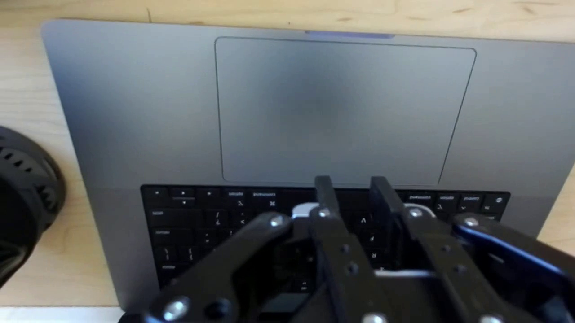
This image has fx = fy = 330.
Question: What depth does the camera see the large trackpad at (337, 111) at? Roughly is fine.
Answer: 0.22 metres.

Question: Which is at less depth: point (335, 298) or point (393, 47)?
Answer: Point (335, 298).

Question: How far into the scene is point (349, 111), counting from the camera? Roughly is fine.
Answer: 0.22 metres.

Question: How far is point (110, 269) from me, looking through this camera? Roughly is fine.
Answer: 0.28 metres.

